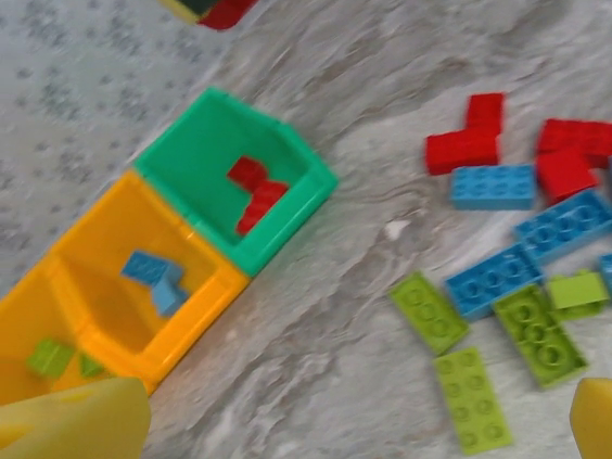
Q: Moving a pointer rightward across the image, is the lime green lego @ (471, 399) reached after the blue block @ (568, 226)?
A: No
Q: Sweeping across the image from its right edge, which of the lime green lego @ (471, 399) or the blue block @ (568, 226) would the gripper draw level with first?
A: The blue block
